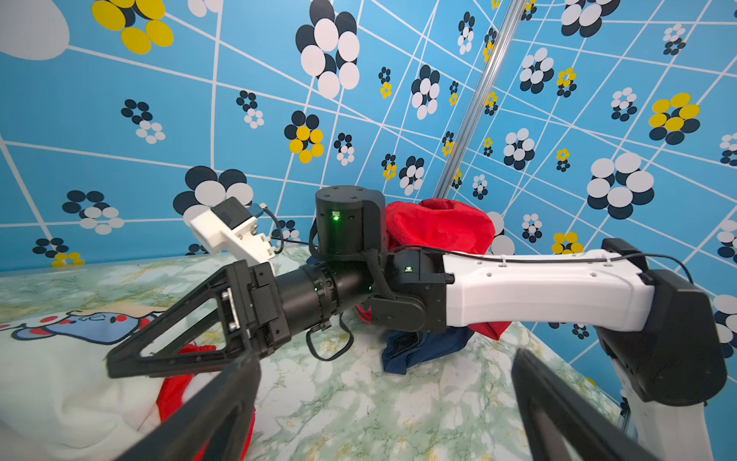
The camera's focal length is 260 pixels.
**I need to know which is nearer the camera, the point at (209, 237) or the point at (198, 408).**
point at (198, 408)

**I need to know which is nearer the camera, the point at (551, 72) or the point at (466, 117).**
point at (551, 72)

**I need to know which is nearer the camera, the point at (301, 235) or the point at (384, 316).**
point at (384, 316)

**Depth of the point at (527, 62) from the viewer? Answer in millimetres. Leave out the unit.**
821

